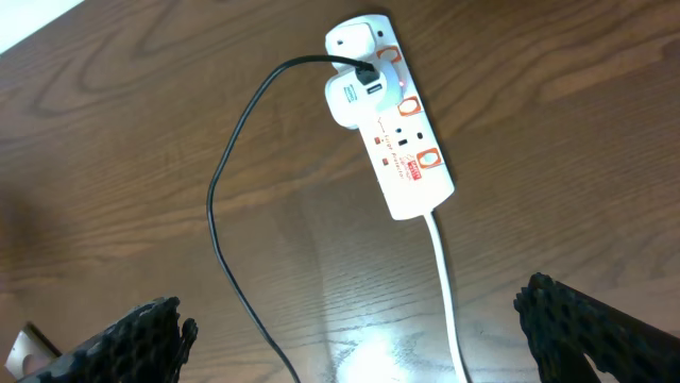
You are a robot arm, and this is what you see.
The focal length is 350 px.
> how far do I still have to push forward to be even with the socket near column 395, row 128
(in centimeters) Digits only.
26.1
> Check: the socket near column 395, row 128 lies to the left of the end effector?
no
